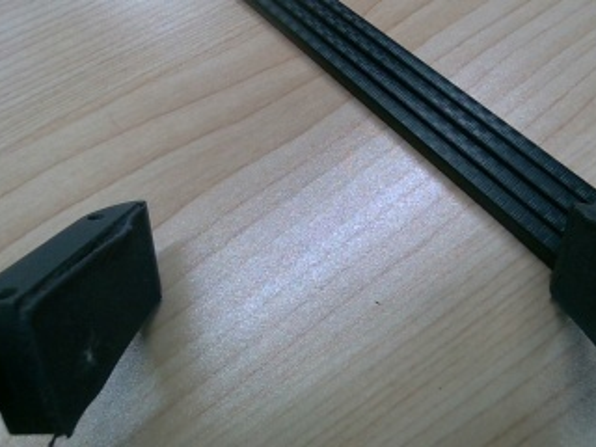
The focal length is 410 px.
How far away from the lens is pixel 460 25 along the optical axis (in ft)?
0.41

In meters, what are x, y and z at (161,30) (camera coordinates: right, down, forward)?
(-0.042, -0.060, 0.129)

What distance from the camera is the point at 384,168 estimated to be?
0.346 ft

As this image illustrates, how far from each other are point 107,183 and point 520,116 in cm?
11.4

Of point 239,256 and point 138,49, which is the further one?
point 138,49

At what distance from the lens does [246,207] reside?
0.10 m

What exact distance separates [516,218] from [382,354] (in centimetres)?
4.6

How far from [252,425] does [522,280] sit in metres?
0.07

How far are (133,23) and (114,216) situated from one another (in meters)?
0.08

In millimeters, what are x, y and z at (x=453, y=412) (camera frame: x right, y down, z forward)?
(33, 40, 83)

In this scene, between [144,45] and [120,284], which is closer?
[120,284]

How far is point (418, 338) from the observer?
0.292 feet

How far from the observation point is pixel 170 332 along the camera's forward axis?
0.305ft

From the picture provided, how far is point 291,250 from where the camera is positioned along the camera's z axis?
0.10 metres

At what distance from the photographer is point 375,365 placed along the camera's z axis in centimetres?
8.7

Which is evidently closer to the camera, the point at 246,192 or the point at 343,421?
the point at 343,421

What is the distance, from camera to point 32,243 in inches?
4.09

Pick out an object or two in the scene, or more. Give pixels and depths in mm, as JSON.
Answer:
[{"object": "black strip", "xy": [455, 131], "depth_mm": 105}]
